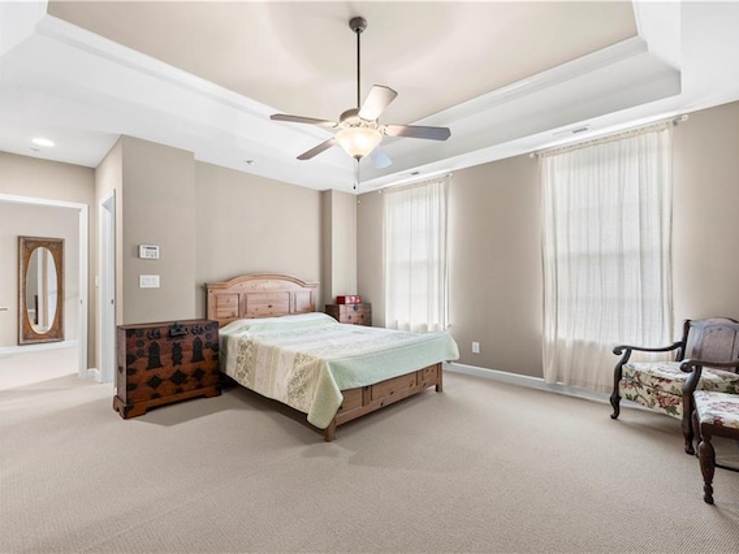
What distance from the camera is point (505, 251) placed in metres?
4.51

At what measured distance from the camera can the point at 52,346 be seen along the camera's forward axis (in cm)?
604

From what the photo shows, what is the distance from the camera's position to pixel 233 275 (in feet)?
15.7

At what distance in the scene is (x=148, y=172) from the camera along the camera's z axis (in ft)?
12.3

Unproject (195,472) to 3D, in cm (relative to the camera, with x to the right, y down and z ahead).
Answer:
(-113, 127, 224)

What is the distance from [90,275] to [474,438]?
4.93 m

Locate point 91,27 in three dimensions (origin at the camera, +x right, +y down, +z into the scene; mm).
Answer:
(-2116, -1894, 2592)

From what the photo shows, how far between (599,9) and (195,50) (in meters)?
3.06

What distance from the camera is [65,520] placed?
5.73ft

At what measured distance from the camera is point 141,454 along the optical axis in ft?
8.01

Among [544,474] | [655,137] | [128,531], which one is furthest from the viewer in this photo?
[655,137]

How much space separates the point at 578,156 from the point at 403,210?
236 cm

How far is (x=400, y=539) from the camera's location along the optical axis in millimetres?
1721

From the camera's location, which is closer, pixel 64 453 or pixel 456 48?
pixel 64 453

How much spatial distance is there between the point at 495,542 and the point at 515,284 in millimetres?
3182

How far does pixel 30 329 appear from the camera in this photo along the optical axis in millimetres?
5848

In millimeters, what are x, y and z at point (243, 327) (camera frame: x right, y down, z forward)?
(-1477, 586, 4075)

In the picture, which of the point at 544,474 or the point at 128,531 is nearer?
the point at 128,531

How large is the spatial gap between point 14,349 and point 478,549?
24.9ft

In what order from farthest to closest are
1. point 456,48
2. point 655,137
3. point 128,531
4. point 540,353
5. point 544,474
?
point 540,353 > point 655,137 > point 456,48 > point 544,474 > point 128,531

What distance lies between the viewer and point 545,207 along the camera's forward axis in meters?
4.14

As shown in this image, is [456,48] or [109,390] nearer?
[456,48]

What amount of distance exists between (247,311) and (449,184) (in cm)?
331
